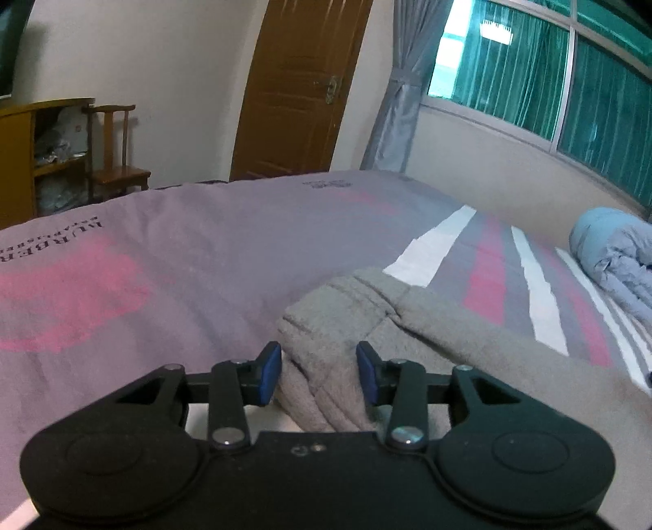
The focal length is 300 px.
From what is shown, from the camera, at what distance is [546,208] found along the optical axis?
4.017ft

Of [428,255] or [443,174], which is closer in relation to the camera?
[428,255]

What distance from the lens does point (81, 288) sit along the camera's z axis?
0.182 metres

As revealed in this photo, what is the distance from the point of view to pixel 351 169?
65.60 inches

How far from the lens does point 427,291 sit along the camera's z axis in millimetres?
228

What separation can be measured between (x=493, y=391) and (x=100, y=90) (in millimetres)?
1821

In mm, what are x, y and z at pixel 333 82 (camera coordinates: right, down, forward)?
(90, -1148, 1498)

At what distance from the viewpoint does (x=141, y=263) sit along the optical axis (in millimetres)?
228

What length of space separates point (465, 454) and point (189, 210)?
368 mm

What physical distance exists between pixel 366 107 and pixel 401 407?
5.756 ft

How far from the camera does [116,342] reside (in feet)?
0.505

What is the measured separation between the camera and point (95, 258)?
0.214m

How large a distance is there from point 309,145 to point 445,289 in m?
1.620

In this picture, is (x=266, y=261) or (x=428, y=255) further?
(x=428, y=255)

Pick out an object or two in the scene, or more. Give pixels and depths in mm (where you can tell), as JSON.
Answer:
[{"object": "blue duvet", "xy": [611, 261]}, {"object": "grey pants", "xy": [350, 310], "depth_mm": 182}, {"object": "bed", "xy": [171, 261], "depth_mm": 244}, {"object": "striped bedspread", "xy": [489, 269], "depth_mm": 428}]

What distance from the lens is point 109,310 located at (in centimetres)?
17.4

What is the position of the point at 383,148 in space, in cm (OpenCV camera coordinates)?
(32.6, -65.9, 139.9)
